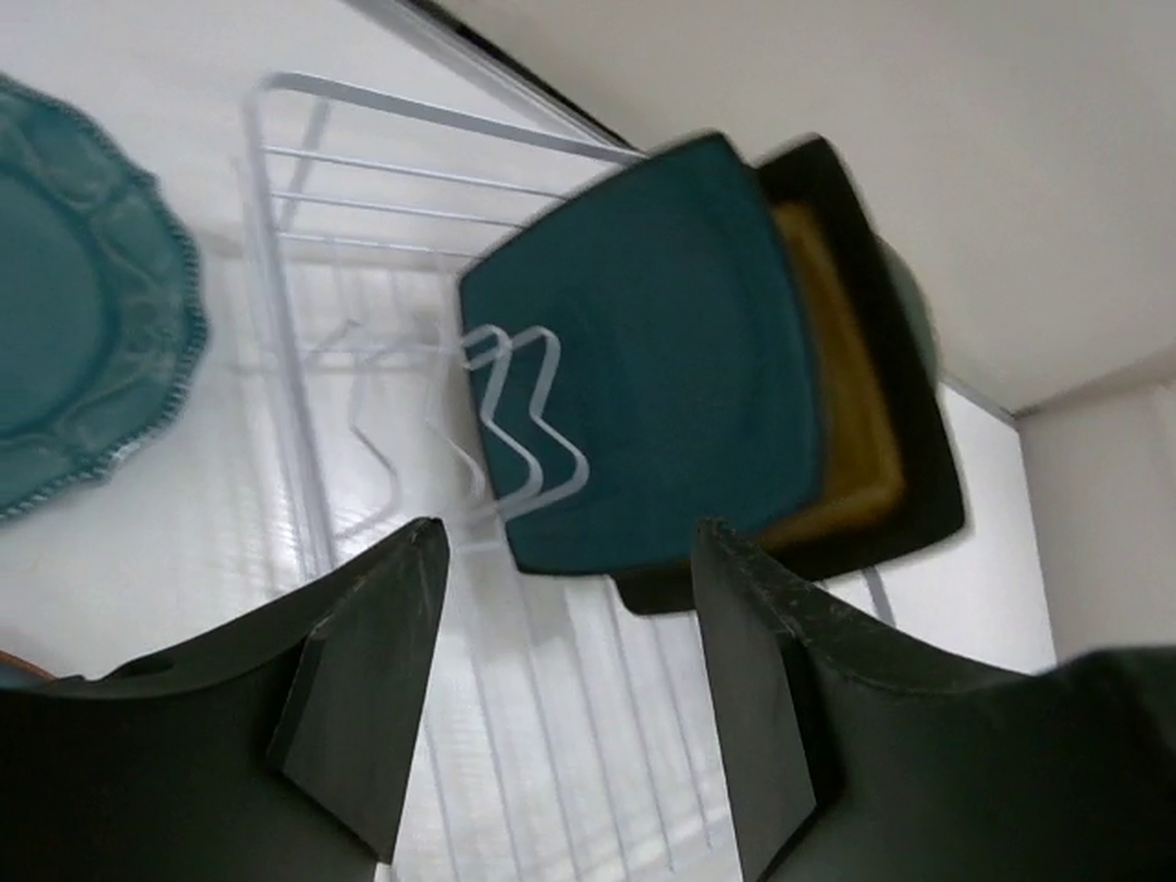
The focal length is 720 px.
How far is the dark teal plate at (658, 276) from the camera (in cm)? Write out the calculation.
Physical size ≈ 17.8 cm
Edge pixels: (606, 180), (684, 558)
Apparent size = √((684 - 606)² + (558 - 180)²) = 386 px
Distance from the camera = focal length × physical size / apparent size = 720 × 17.8 / 386 = 33.2 cm
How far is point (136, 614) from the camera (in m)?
0.291
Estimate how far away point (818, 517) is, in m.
0.324
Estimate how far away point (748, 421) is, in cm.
29.7
